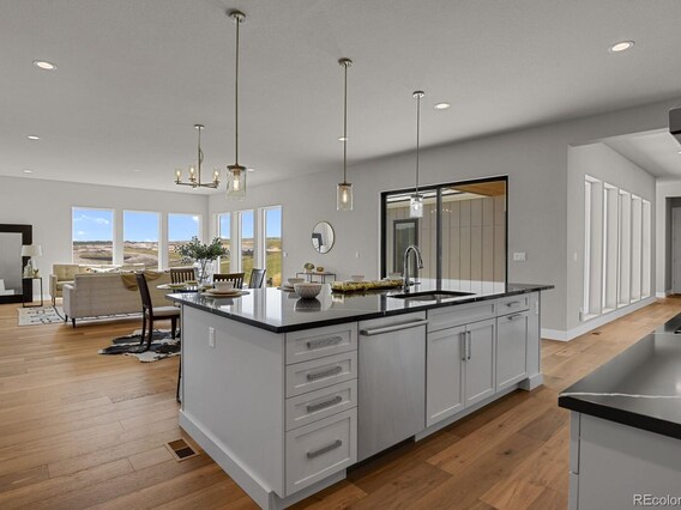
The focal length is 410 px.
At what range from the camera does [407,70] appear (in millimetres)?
3587

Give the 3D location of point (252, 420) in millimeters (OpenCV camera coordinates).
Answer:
(-418, 785, 1938)

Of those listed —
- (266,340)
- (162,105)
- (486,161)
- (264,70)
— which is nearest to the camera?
(266,340)

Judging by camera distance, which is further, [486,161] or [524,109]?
[486,161]

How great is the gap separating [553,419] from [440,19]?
112 inches

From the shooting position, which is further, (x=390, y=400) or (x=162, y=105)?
(x=162, y=105)

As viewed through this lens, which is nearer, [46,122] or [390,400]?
[390,400]

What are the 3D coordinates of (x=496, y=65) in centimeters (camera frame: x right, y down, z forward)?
(131, -159, 351)

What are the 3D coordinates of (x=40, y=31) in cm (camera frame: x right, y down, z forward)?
(-214, -159, 287)

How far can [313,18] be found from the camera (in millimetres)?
2767

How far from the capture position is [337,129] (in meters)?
5.42

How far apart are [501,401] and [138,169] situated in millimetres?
7564

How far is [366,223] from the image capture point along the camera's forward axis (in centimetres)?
759

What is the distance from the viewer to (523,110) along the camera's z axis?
4667 mm

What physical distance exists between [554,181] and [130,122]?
17.3 feet

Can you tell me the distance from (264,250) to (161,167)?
3.27 metres

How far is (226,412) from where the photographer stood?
2163mm

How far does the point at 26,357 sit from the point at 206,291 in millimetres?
3100

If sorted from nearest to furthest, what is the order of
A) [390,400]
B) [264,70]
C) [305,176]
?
[390,400]
[264,70]
[305,176]

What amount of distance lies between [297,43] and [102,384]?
326cm

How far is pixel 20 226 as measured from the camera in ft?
29.1

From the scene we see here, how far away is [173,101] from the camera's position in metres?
4.30

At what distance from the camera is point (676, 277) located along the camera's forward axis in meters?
10.6
